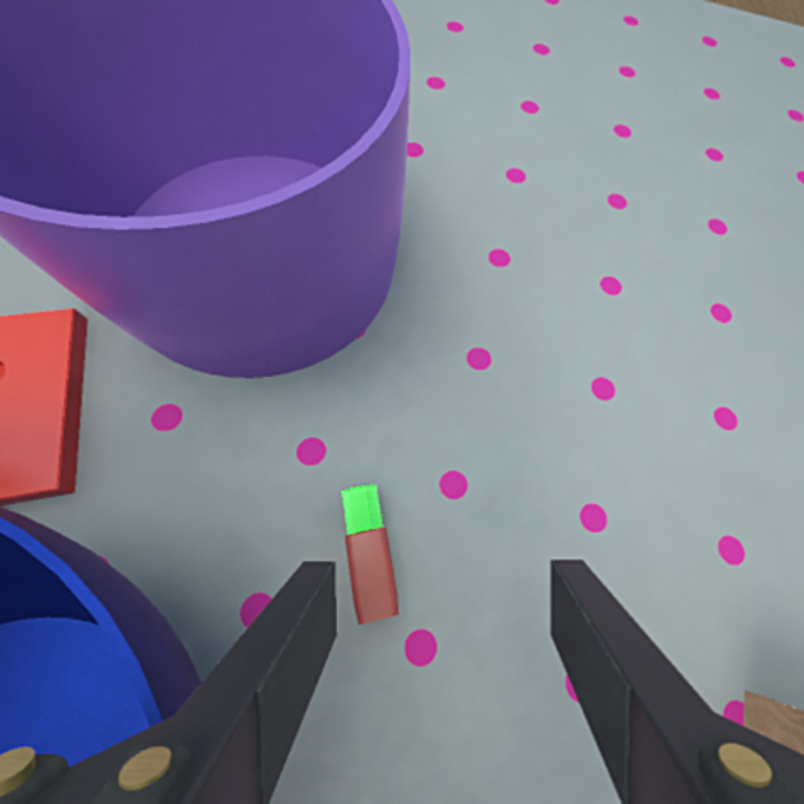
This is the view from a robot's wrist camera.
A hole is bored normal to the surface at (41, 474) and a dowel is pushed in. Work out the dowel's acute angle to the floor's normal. 0°.
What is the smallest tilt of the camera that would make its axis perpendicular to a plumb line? 69°.
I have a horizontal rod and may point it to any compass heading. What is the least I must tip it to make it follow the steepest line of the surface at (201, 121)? 85°.
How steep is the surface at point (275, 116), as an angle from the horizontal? 85°.
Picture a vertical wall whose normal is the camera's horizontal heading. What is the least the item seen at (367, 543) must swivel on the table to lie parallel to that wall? 80°.
